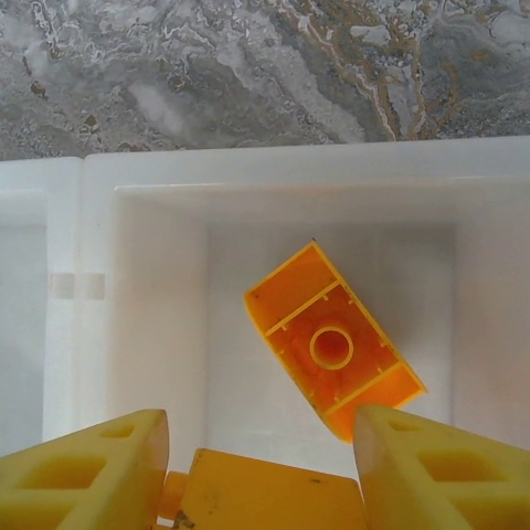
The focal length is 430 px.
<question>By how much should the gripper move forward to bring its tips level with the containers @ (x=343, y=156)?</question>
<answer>It's 3.2 cm.</answer>
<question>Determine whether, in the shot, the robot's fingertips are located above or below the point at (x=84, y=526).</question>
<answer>In the shot, the robot's fingertips are above the point at (x=84, y=526).</answer>
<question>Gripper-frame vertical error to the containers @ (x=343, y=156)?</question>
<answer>It's 5.2 cm up in the gripper's frame.</answer>
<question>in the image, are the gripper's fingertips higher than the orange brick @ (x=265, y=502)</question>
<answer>Yes.</answer>
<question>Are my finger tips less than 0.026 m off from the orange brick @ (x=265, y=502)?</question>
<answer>yes</answer>
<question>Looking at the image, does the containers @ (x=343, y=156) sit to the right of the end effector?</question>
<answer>yes</answer>
